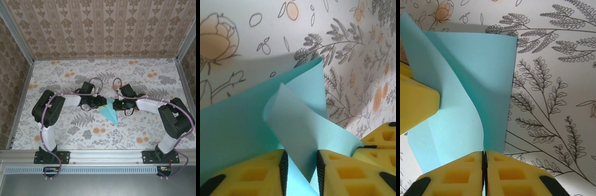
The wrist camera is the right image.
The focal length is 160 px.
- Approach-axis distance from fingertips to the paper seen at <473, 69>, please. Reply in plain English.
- The forward distance from the fingertips along the approach axis to the paper seen at <473, 69> is 4.3 centimeters.
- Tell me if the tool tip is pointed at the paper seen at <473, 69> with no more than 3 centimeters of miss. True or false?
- False.
